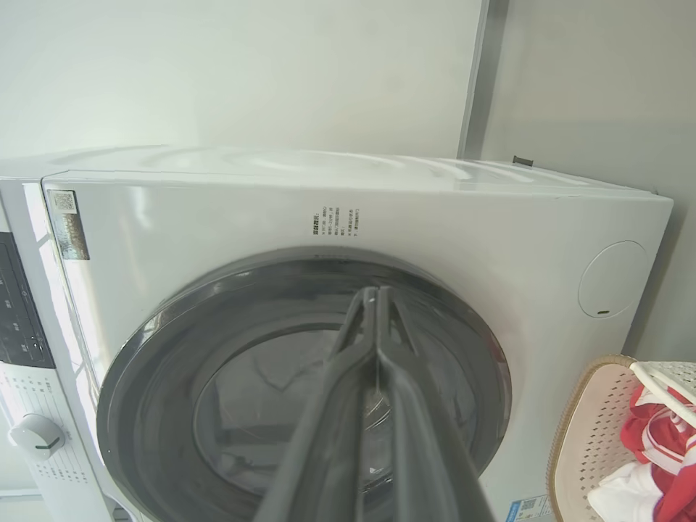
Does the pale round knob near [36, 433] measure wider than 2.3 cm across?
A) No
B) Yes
B
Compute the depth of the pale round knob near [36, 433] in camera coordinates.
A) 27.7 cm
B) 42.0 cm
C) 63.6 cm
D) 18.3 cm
B
